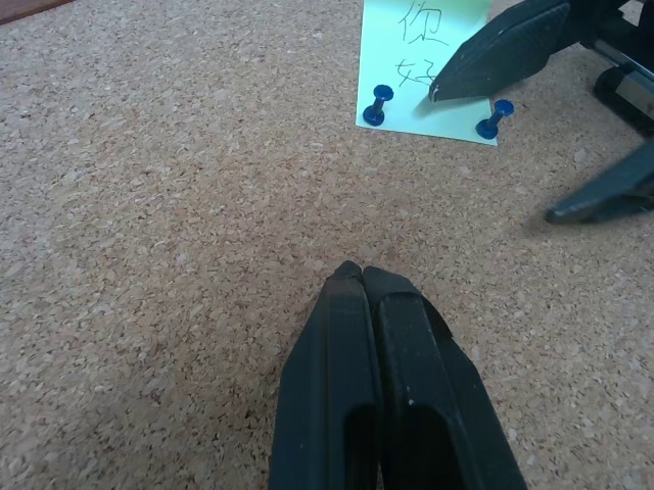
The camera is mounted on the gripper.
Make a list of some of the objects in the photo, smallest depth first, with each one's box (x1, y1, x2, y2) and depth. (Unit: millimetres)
1. blue push pin: [363, 85, 393, 127]; 141 mm
2. blue push pin: [476, 99, 514, 140]; 142 mm
3. light green sticky note: [357, 0, 497, 145]; 168 mm

